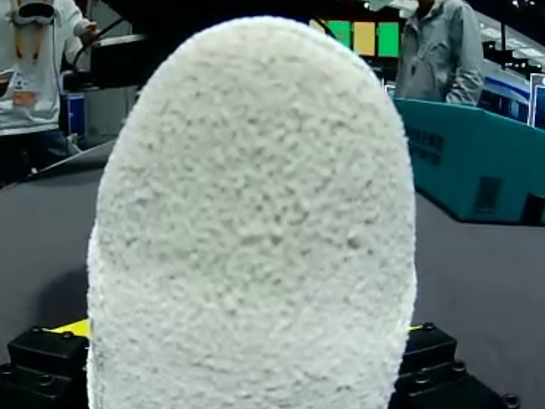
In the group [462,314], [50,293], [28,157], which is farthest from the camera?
[28,157]

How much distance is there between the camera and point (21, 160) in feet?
3.017

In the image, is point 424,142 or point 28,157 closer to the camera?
point 424,142

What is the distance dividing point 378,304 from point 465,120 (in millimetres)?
388

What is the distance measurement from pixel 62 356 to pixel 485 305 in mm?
251

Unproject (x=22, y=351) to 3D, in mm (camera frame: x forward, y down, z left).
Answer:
(56, 40, 65)

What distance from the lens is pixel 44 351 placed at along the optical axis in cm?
5.7

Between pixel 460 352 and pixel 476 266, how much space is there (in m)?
0.128

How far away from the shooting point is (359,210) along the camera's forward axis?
52 millimetres

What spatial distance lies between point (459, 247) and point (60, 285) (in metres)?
0.351

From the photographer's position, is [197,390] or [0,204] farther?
[0,204]

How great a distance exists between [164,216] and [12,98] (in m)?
1.242

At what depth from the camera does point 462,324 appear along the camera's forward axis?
0.167 meters

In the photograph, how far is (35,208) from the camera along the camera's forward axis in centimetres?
27.4

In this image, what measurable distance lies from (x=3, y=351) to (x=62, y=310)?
4.7cm

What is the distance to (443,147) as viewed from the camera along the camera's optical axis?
1.293 ft

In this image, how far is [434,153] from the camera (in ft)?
1.367

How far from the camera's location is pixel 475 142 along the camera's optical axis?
31.8 centimetres

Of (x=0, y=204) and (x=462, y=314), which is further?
(x=0, y=204)

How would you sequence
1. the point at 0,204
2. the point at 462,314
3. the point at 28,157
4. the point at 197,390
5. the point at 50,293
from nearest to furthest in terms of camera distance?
the point at 197,390
the point at 50,293
the point at 462,314
the point at 0,204
the point at 28,157

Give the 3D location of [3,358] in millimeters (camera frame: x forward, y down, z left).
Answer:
(98, 80, 132)

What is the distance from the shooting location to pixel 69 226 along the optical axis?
245mm

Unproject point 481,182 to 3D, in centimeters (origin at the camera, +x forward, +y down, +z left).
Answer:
(32.7, -2.6, -26.5)
